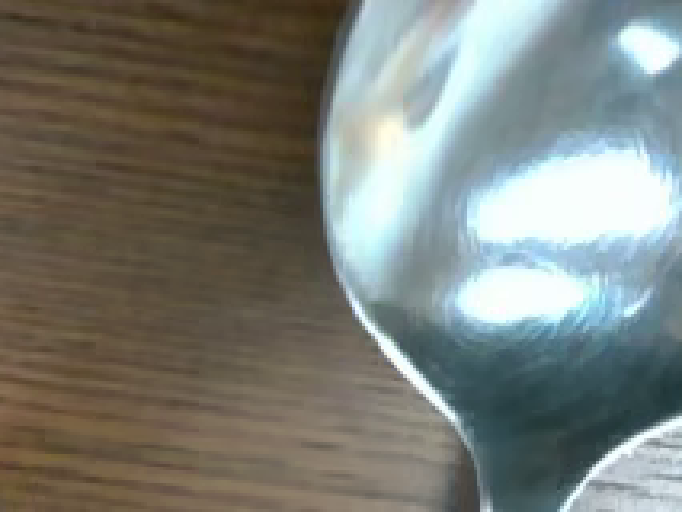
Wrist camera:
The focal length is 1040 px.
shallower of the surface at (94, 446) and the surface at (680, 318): surface at (680, 318)
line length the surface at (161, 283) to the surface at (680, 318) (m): 0.04
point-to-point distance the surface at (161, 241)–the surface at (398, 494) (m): 0.03
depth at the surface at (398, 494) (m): 0.10
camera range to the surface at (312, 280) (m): 0.09
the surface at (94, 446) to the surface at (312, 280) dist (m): 0.03
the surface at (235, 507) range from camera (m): 0.10
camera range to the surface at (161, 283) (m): 0.09
